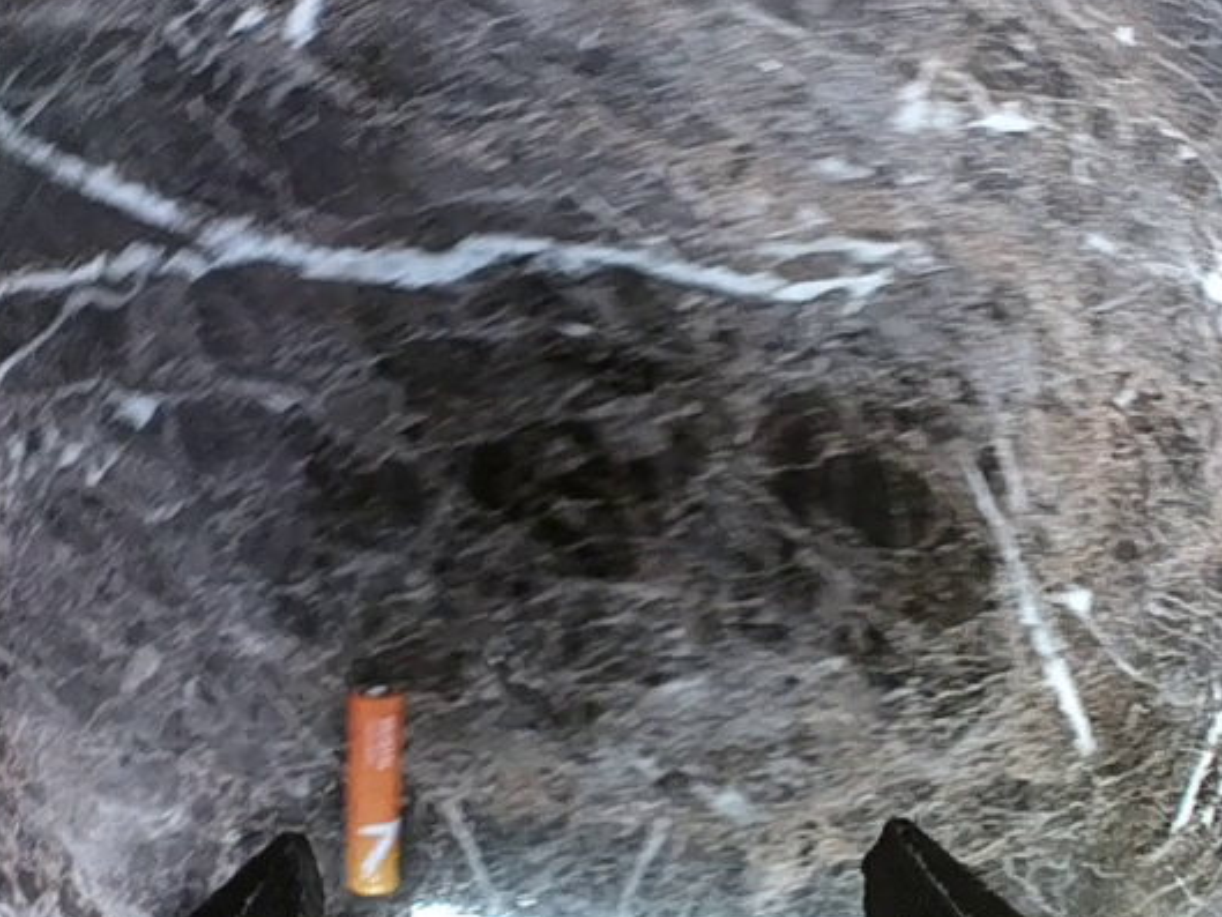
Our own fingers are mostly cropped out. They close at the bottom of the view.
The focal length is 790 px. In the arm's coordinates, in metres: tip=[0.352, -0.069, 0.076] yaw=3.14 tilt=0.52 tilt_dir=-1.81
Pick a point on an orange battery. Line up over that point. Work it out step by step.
Orange battery: pixel (375, 712)
Spot straight below the gripper: (555, 750)
Offset right in the picture ≈ -0.035 m
Offset up in the picture ≈ 0.011 m
Picture right, in the arm's axes = (cos(yaw), sin(yaw)) = (cos(3.14), sin(3.14)) = (-1.000, 0.002)
Picture up, in the arm's axes = (-sin(yaw), cos(yaw)) = (-0.002, -1.000)
Move = offset right × picture right + offset up × picture up = -0.035 × (-1.000, 0.002) + 0.011 × (-0.002, -1.000) = (0.035, -0.011) m
Goal = tip + move = (0.352, -0.069) + (0.035, -0.011) = (0.387, -0.080) m
Distance to move = √(0.035² + (-0.011)²) = 0.037 m
Lined up already (within 0.02 m)? 0.037 ≥ 0.02, so no
